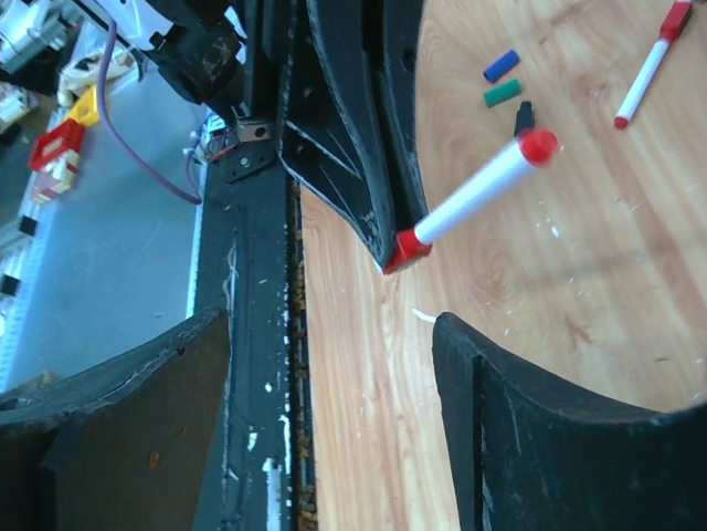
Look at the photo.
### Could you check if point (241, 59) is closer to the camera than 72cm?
yes

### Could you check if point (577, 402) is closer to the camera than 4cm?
no

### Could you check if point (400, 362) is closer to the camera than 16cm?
no

